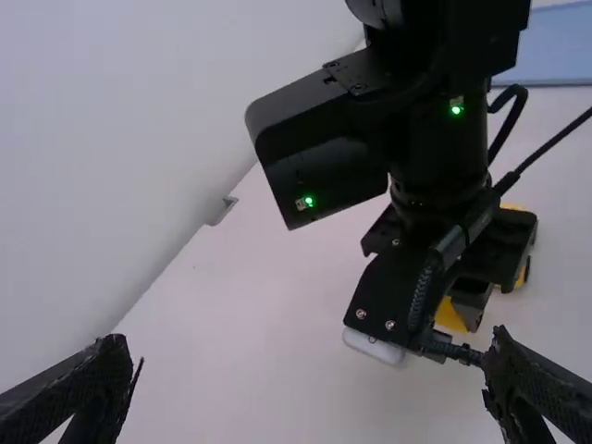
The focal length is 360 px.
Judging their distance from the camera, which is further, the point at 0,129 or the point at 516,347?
the point at 0,129

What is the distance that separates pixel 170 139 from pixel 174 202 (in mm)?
98

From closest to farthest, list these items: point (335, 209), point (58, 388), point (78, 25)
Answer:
1. point (58, 388)
2. point (335, 209)
3. point (78, 25)

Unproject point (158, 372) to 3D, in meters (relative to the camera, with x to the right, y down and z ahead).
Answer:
(-0.171, 0.173, 0.423)

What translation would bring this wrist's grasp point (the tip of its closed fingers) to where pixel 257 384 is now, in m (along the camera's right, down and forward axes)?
(-0.048, 0.129, 0.275)

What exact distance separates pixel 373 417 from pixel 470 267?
175 millimetres

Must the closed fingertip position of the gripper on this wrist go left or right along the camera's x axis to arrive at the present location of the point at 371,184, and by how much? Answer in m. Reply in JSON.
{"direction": "right", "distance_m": 0.033}

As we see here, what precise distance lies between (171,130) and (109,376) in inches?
20.67

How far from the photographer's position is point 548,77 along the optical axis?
1.771 feet

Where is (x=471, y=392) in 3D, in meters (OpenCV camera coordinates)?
(0.140, 0.140, 0.299)

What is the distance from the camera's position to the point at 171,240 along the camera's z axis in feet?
1.911

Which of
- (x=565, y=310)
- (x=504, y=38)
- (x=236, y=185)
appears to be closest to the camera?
(x=504, y=38)

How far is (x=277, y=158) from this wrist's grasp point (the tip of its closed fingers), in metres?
0.097

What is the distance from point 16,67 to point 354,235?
1.401 feet

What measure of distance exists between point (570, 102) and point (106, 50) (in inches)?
24.70

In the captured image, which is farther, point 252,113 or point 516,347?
point 252,113

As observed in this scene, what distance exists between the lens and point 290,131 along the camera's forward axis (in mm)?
161

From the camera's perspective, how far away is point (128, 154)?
1.654 feet

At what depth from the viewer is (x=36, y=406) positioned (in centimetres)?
6.3

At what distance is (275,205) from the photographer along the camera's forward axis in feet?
1.860

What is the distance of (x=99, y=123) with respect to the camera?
46.6 cm

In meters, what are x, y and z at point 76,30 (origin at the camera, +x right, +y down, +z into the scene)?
(-0.273, -0.233, 0.428)

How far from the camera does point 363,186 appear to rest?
0.180 meters

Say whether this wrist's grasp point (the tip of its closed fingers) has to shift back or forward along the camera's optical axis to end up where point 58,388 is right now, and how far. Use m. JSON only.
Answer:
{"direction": "back", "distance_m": 0.026}

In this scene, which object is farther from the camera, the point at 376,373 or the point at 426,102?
the point at 376,373

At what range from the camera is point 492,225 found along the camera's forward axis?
236 mm

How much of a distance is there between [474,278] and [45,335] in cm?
50.4
